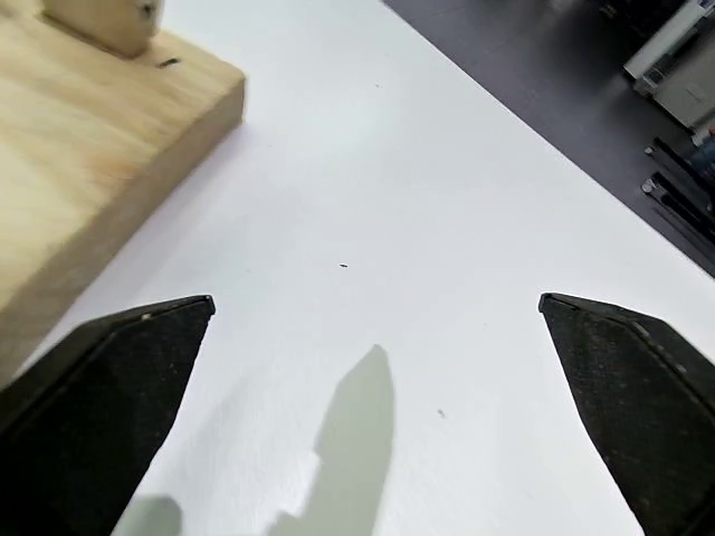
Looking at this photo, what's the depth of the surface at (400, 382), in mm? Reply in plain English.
The distance from the camera to the surface at (400, 382) is 131 millimetres.
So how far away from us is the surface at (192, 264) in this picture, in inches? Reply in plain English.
Along the camera's viewing axis, the surface at (192, 264) is 4.9 inches out.
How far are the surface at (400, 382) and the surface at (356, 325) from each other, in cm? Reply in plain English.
As the crow flies, the surface at (400, 382) to the surface at (356, 325) is 2.8 centimetres.
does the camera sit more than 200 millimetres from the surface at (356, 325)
No.
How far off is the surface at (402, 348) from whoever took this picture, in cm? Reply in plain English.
The estimated depth of the surface at (402, 348) from the camera is 13.9 centimetres.
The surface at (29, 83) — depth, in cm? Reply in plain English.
The surface at (29, 83) lies at roughly 11.6 centimetres from the camera.
